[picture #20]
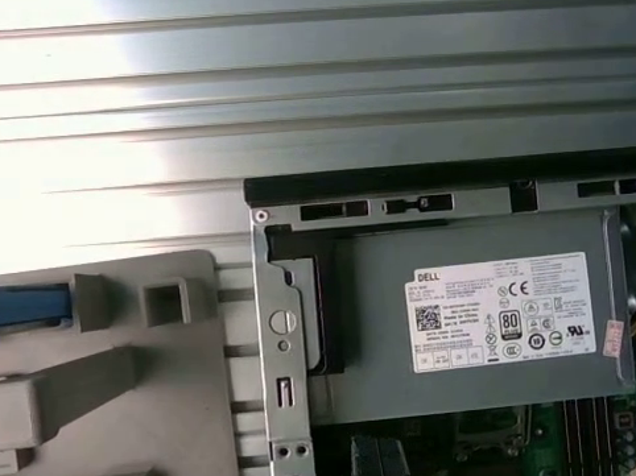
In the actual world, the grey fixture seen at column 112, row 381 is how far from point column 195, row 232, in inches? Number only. 4.5
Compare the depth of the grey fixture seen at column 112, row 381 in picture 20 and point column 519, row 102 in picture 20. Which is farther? point column 519, row 102 in picture 20
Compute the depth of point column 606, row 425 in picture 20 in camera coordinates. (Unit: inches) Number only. 13.5
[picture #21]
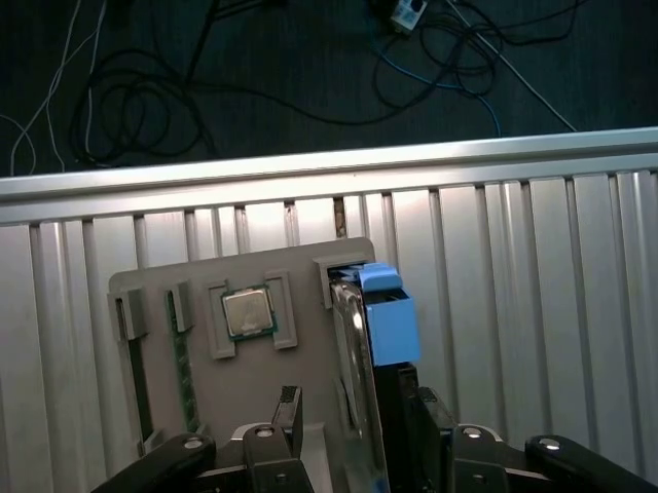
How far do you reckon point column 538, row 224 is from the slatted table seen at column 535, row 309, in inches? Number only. 2.9
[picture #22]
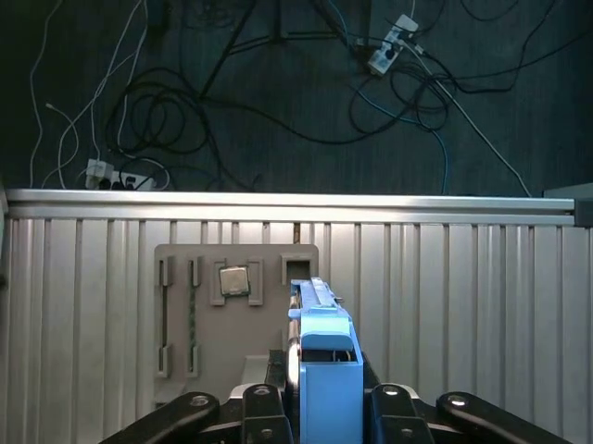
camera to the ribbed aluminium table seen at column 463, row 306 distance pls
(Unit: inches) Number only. 19.3
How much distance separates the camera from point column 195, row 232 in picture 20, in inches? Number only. 14.9
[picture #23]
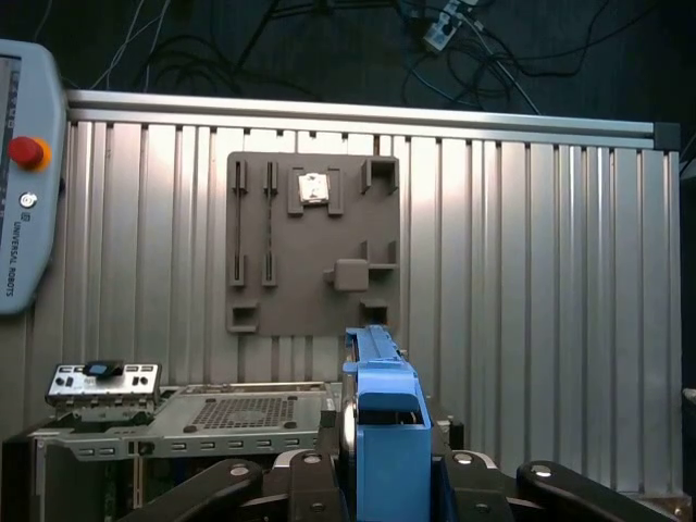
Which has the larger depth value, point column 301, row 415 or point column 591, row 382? point column 591, row 382
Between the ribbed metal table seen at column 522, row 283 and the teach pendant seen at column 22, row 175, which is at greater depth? ribbed metal table
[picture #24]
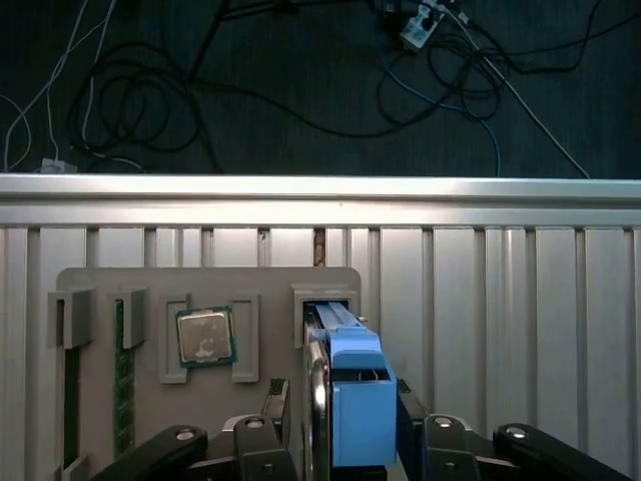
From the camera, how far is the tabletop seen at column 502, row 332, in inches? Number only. 11.7
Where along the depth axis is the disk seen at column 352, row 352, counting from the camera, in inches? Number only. 5.1
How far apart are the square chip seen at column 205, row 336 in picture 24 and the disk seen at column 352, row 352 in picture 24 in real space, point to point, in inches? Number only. 6.3
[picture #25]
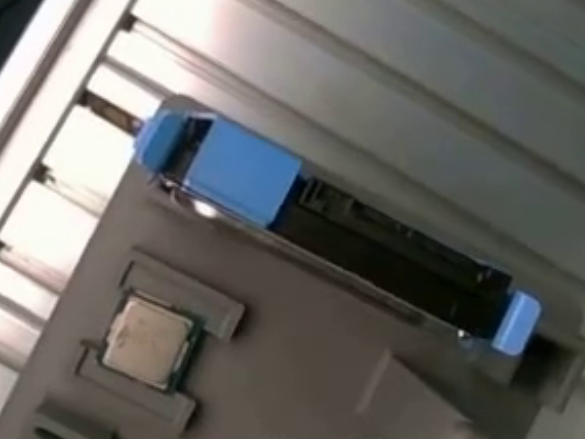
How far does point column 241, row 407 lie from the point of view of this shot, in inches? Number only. 14.6
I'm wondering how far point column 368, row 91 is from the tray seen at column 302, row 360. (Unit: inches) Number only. 5.0
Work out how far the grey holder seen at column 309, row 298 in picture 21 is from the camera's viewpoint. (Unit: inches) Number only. 12.6
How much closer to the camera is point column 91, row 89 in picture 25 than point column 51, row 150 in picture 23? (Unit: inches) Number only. 3.7
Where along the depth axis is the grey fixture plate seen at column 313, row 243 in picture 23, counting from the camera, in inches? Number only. 20.4
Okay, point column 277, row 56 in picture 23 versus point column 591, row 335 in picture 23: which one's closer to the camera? point column 591, row 335 in picture 23
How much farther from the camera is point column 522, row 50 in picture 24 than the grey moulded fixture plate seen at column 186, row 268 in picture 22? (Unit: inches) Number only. 30.3
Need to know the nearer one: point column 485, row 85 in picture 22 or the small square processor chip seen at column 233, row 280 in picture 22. small square processor chip seen at column 233, row 280 in picture 22
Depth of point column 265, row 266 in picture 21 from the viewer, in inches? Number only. 12.6
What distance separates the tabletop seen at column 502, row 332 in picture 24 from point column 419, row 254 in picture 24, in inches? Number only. 3.4
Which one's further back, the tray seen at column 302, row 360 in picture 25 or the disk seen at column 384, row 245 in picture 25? tray
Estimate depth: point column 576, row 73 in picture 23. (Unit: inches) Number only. 58.7
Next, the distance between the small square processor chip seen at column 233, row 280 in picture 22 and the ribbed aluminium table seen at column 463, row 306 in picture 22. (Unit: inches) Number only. 12.1
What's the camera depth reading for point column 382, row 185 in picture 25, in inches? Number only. 15.0
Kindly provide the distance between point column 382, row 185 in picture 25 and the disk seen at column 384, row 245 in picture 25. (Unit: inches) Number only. 6.3
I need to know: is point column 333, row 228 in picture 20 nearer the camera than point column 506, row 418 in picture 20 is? Yes.
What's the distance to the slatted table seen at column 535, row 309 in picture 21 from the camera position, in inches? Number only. 13.5
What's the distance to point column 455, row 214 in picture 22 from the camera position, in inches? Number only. 19.4
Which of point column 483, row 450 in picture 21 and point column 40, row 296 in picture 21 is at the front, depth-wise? point column 483, row 450 in picture 21
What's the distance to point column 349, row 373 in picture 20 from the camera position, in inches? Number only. 8.4
